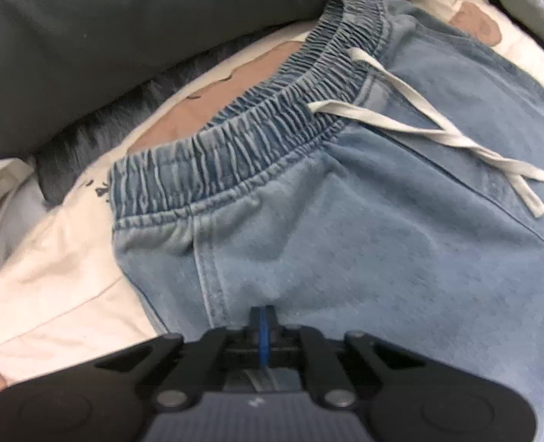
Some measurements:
depth to point (402, 282) (mm):
152
point (498, 189)/point (432, 96) closer to camera:
point (498, 189)
measured depth of point (214, 317) (mm):
142
point (498, 189) to point (237, 158) dist (mm):
203
